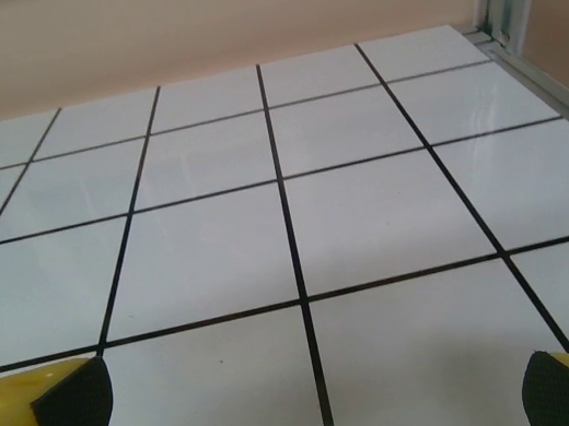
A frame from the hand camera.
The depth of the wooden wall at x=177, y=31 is 44cm.
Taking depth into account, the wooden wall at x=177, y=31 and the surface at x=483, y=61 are 29cm apart.
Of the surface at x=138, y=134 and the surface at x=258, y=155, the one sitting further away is the surface at x=138, y=134.
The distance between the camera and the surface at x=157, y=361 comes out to 20cm.
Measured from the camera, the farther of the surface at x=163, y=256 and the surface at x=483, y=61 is the surface at x=483, y=61.
